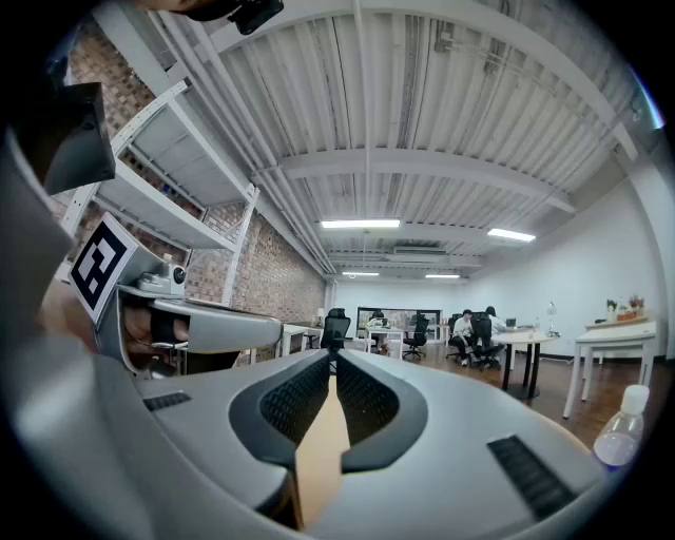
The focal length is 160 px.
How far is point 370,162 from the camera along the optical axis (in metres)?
1.479

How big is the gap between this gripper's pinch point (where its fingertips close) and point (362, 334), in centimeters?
474.7

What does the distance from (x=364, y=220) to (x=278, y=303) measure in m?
1.935

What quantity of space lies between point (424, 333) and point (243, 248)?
12.498 feet

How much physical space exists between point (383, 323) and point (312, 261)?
223.3 cm

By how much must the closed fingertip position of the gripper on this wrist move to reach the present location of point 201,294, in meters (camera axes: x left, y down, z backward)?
(1.277, 0.194, -1.119)

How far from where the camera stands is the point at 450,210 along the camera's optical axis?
2.271m

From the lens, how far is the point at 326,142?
4.912 feet

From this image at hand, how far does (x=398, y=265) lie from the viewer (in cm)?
420.2

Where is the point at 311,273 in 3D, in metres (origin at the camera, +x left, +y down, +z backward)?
(0.682, 0.130, -4.150)

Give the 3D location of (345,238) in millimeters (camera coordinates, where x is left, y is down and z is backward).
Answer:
(-187, -706, -3689)

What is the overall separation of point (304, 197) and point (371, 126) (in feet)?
4.894

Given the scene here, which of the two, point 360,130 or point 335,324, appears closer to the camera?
point 360,130

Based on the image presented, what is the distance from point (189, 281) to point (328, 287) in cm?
400.6

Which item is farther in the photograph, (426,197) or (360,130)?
(426,197)

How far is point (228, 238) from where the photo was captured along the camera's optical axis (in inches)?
59.82

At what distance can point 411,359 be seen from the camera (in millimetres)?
2931

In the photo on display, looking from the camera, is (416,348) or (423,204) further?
(416,348)

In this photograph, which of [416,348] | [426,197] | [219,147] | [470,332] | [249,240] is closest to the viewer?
[219,147]

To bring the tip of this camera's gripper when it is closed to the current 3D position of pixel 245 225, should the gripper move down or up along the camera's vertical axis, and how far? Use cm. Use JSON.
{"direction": "up", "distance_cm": 37.6}

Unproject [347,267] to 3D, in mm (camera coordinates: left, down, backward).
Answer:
(-290, -41, -4543)

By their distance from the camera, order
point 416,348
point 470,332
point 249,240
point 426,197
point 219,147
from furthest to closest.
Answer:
point 416,348
point 470,332
point 426,197
point 249,240
point 219,147

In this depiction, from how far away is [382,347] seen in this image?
11.836 feet

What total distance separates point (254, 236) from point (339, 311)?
5.378 feet

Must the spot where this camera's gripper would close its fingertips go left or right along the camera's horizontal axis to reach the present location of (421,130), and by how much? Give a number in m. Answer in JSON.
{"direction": "right", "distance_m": 0.871}

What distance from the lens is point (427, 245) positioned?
344.1cm

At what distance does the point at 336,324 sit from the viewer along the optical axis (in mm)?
2340
